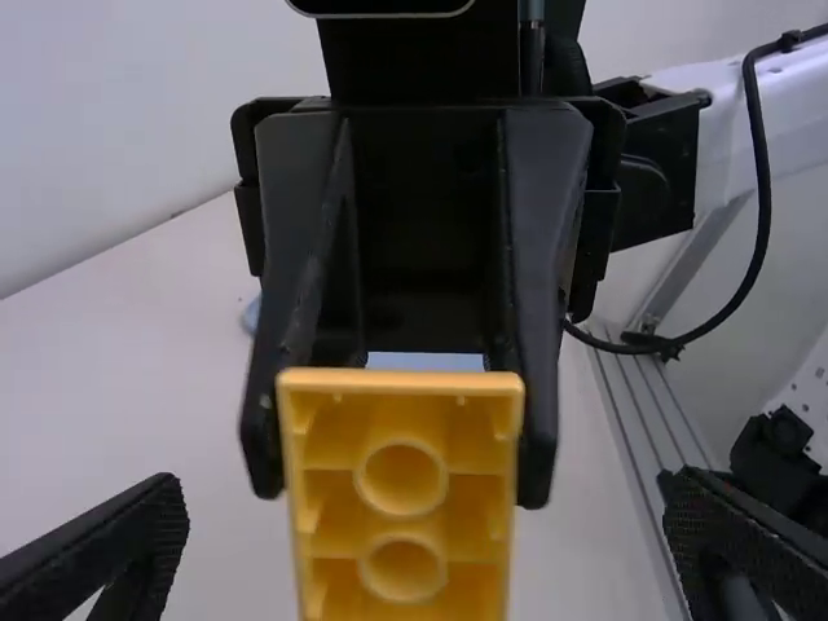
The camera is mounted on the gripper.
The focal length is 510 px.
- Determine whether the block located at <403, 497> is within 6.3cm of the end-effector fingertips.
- Yes.
